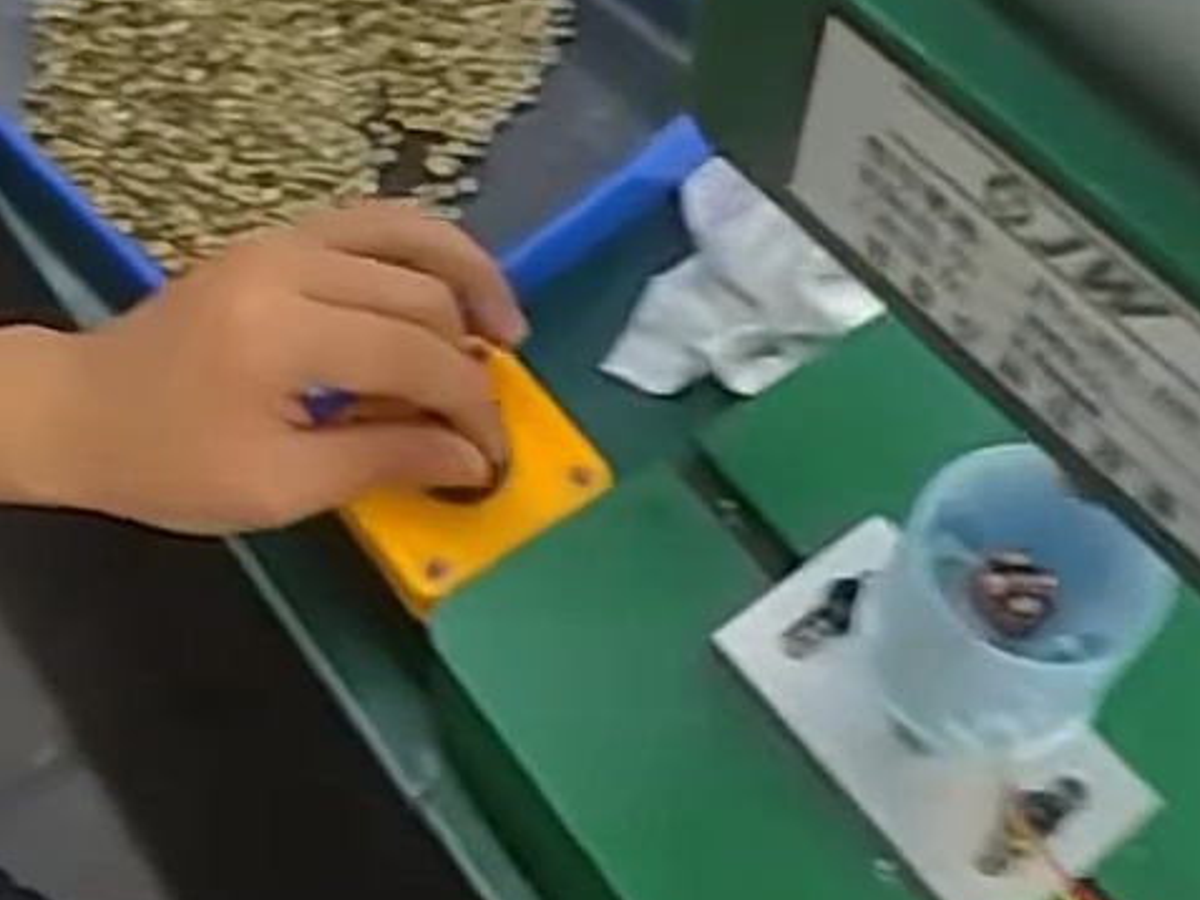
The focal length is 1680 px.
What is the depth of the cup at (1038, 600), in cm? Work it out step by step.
Edge pixels: (1098, 503), (912, 741)
Physical span ≈ 6.5 cm
Span in pixels = √((1098 - 912)² + (741 - 503)²) = 302 px
Distance from the camera = focal length · physical span / span in pixels = 1680 · 6.5 / 302 = 36.2 cm
